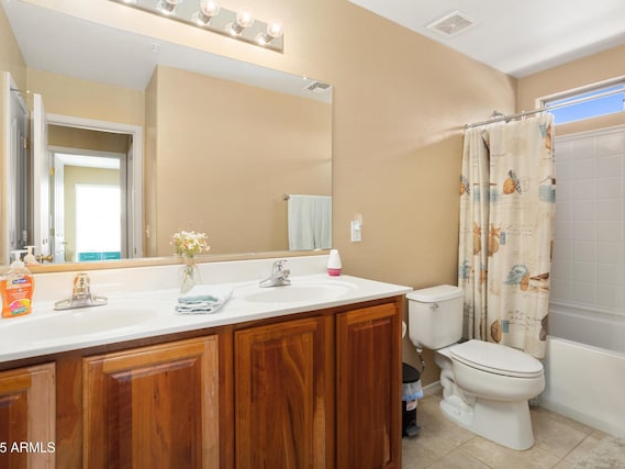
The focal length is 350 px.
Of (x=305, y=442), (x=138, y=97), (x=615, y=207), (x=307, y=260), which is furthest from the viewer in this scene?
(x=615, y=207)

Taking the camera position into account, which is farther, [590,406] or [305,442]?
[590,406]

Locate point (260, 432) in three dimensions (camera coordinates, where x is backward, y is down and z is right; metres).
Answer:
(-1.18, 0.66, -0.17)

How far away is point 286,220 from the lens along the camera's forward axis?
1.86 m

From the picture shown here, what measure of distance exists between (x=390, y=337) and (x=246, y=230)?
84 centimetres

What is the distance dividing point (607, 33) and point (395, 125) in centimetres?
165

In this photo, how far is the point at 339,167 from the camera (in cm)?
201

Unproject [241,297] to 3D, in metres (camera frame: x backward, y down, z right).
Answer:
(-1.44, 0.25, -0.29)

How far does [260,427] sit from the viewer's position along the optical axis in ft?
3.87

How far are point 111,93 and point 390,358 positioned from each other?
1599 mm

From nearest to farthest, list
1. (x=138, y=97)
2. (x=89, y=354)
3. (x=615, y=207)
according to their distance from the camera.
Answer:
(x=89, y=354), (x=138, y=97), (x=615, y=207)

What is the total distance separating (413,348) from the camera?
2.35 m

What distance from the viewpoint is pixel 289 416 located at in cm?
124

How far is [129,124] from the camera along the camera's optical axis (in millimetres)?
1501

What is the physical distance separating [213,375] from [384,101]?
6.06ft

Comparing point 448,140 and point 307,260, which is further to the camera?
point 448,140

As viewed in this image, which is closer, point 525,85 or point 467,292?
point 467,292

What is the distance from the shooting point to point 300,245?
1.90 meters

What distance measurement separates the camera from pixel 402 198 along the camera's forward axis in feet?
7.55

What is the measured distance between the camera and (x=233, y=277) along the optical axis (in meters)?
1.69

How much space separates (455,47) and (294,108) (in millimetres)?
1474

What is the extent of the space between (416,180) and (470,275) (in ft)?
2.64

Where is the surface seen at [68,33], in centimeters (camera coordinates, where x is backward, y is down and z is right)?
(-139, -77, -93)
